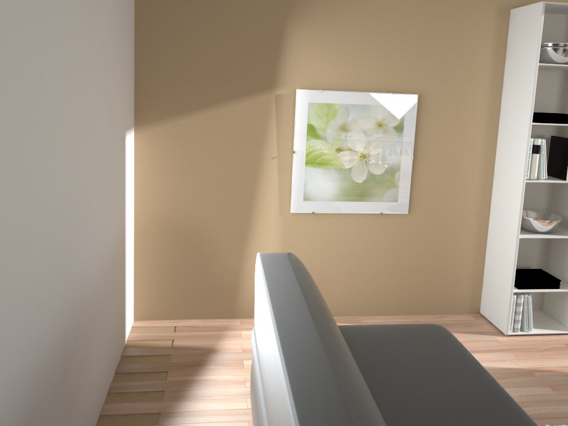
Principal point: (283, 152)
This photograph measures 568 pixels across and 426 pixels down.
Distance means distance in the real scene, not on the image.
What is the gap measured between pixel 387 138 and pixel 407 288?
109cm

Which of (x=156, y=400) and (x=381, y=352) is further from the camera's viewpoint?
(x=156, y=400)

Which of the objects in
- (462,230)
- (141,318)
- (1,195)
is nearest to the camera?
(1,195)

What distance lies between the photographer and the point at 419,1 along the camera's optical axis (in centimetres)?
318

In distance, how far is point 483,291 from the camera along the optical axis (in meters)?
3.51

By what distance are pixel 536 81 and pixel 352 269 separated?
169 cm

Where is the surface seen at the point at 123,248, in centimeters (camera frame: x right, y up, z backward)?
(-92, -55, -280)

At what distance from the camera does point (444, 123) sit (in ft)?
10.9

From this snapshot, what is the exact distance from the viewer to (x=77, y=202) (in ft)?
6.09

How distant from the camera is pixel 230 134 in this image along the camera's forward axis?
314 centimetres

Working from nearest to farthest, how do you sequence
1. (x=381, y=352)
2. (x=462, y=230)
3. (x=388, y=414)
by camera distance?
(x=388, y=414) → (x=381, y=352) → (x=462, y=230)

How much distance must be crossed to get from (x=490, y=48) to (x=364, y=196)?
1.31m

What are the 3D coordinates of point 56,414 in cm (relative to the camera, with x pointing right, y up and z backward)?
(-78, -90, -167)

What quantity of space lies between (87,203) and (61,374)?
0.64m

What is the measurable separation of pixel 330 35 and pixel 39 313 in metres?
2.31

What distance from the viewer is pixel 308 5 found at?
10.1 feet

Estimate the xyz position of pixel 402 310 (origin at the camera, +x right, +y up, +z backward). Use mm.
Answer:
(841, -1120, -3466)

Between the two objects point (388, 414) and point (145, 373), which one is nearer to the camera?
point (388, 414)

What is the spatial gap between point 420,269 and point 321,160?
1078 millimetres

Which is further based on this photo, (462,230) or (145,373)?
(462,230)

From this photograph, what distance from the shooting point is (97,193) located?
2160 mm

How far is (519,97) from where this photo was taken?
10.3ft

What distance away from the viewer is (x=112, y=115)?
7.99 feet
